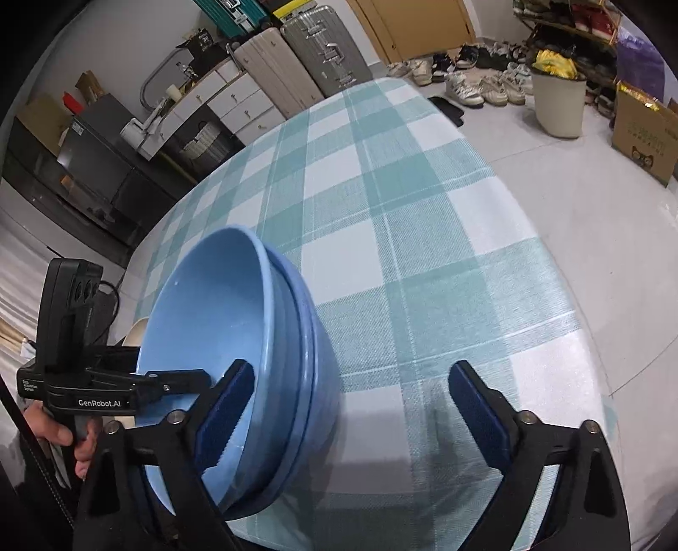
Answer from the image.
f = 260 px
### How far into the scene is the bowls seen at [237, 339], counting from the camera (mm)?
Roughly 179 mm.

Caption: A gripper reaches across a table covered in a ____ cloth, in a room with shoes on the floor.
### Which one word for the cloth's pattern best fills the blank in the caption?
Checkered

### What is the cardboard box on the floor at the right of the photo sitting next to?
It is next to a pale waste bin with a yellow item at its top.

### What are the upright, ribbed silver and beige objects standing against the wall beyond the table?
Suitcases

